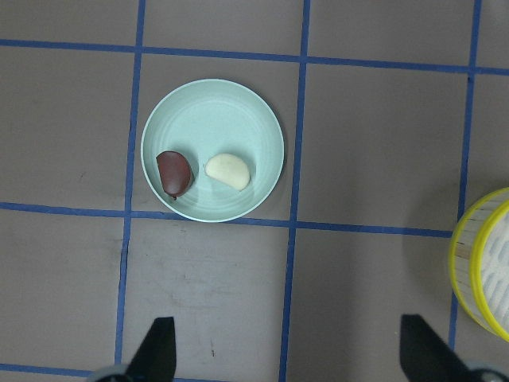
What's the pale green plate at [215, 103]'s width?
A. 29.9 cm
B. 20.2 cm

B

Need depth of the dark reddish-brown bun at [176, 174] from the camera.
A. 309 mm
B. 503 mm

B

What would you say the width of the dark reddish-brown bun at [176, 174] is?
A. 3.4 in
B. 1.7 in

B

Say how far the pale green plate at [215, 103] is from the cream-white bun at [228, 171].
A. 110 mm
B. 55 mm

A

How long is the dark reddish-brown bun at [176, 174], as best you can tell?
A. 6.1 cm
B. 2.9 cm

A

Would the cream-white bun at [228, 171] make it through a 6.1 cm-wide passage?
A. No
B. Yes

B

